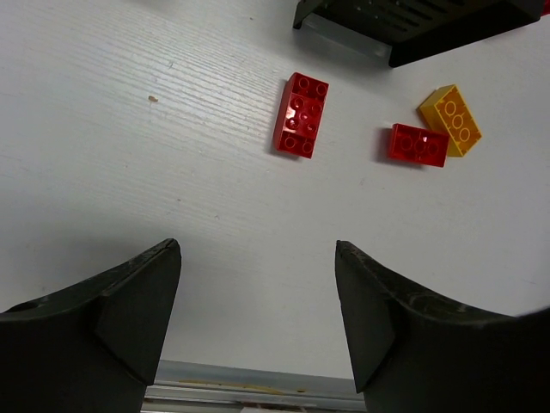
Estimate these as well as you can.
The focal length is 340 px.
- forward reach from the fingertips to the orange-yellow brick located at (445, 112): 19 centimeters.
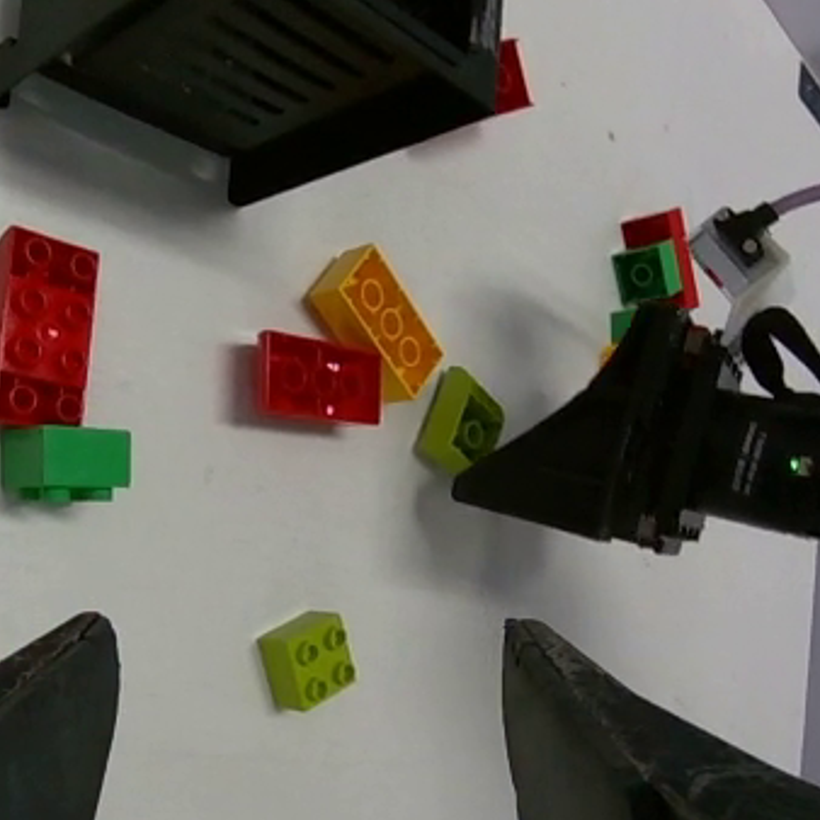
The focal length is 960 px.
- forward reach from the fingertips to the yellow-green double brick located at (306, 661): 12 centimeters.
